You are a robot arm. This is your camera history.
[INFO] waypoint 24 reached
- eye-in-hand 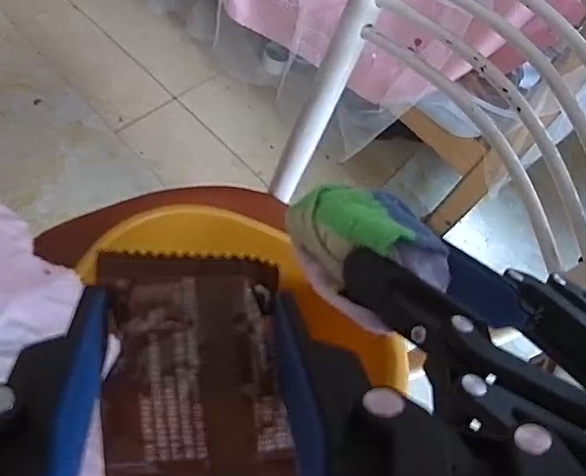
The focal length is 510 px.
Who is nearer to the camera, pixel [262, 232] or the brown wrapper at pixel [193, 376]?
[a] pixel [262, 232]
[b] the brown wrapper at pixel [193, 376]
[b]
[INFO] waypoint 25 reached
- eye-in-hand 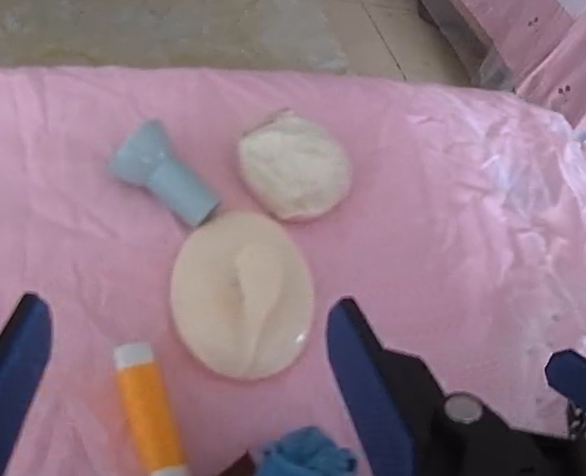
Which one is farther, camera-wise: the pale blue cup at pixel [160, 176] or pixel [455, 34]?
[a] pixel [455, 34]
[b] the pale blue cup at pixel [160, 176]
[a]
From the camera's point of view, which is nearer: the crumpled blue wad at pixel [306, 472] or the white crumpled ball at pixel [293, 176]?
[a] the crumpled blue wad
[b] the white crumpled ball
[a]
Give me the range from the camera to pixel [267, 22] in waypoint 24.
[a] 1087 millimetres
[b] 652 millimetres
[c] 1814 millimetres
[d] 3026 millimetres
[a]
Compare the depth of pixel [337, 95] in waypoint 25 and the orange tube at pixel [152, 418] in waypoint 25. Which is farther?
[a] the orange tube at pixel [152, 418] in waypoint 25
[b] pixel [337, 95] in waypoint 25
[b]
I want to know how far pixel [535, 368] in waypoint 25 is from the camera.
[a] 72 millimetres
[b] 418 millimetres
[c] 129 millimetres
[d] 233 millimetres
[d]
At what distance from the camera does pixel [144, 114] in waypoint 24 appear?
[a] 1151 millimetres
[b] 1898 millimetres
[a]
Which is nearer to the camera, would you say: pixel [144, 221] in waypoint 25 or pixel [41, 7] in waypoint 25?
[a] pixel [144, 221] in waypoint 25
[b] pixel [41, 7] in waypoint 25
[a]
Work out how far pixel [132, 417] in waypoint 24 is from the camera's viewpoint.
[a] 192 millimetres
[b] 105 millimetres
[b]
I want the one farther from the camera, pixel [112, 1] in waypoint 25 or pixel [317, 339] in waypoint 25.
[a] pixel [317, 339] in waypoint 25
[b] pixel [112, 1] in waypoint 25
[b]
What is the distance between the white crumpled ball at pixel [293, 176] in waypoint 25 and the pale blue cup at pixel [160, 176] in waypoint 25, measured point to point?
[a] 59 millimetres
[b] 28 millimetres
[a]
